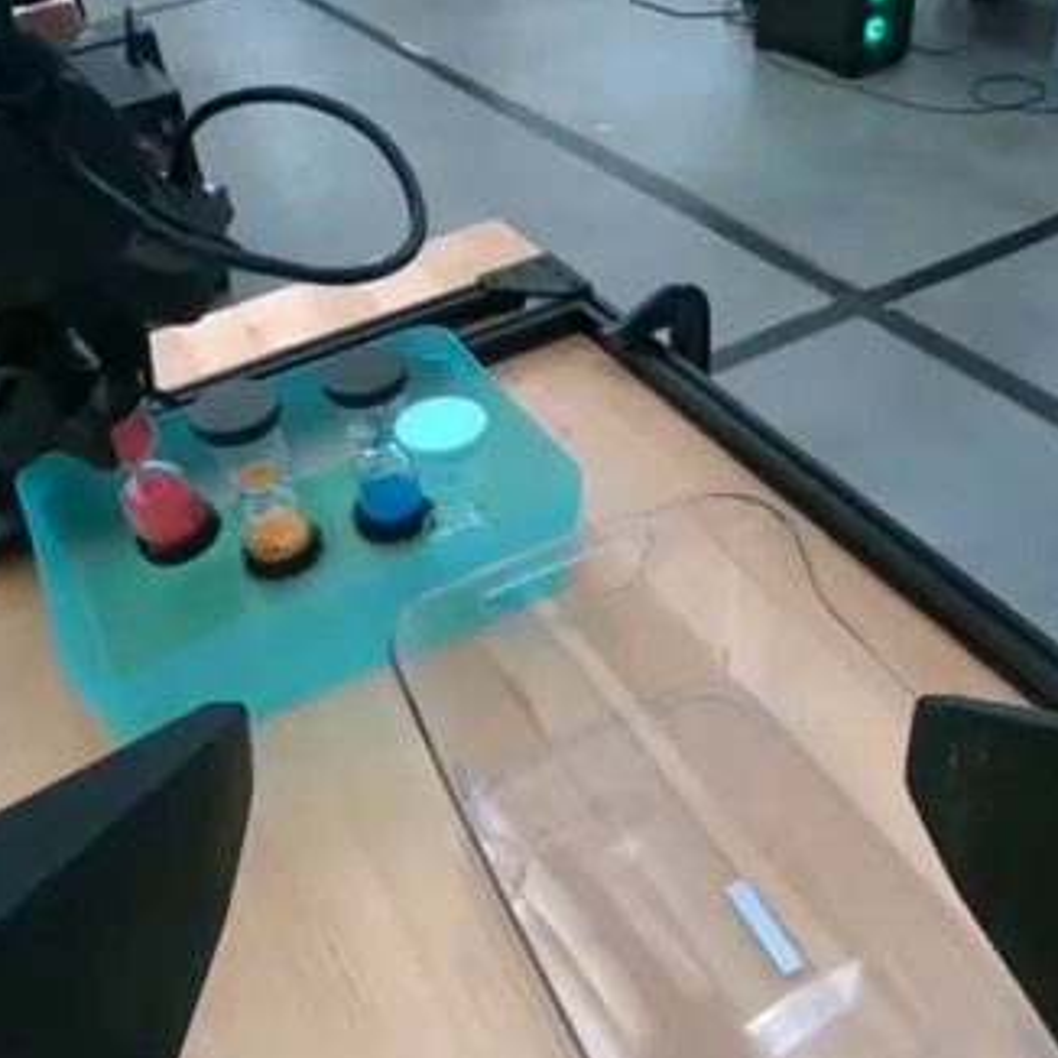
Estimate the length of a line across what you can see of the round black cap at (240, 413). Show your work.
Physical size ≈ 4.5 cm
Edges: (189, 413), (277, 413)
Size in the image = 277 - 189 = 88 px
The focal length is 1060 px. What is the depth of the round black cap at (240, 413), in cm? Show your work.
Depth = focal length * physical size / size in the image = 1060 * 4.5 / 88 = 54.2 cm
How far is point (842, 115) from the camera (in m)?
3.03
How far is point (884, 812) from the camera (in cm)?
43.7
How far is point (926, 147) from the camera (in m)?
2.84
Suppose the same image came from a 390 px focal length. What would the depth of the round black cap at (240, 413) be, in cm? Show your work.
Depth = focal length * physical size / size in the image = 390 * 4.5 / 88 = 19.9 cm
